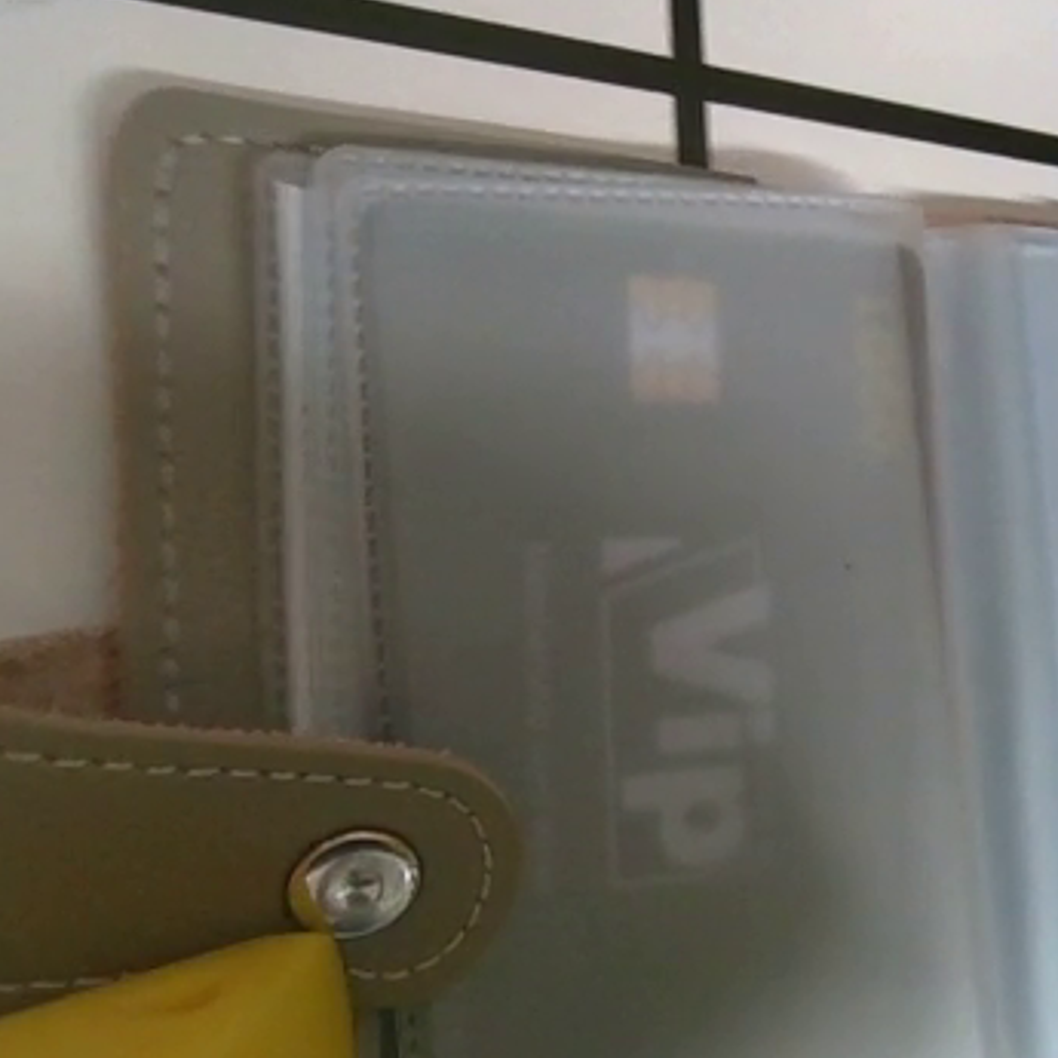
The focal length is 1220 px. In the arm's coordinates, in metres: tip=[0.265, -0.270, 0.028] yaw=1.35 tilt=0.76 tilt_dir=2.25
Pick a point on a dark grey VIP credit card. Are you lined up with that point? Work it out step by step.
Dark grey VIP credit card: at (657, 559)
Going straight down, the gripper lands at: (648, 966)
Offset right in the picture ≈ 0.001 m
Offset up in the picture ≈ 0.035 m
Picture right, in the arm's axes = (cos(yaw), sin(yaw)) = (cos(1.35), sin(1.35)) = (0.219, 0.976)
Picture up, in the arm's axes = (-sin(yaw), cos(yaw)) = (-0.976, 0.219)
Move = offset right * picture right + offset up * picture up = 0.001 * (0.219, 0.976) + 0.035 * (-0.976, 0.219) = (-0.034, 0.009) m
Goal = tip + move = (0.265, -0.270) + (-0.034, 0.009) = (0.231, -0.261) m
Length of the move = sqrt((-0.034)^2 + 0.009^2) = 0.035 m
Lined up (within 0.02 m)? 0.035 >= 0.02, so no
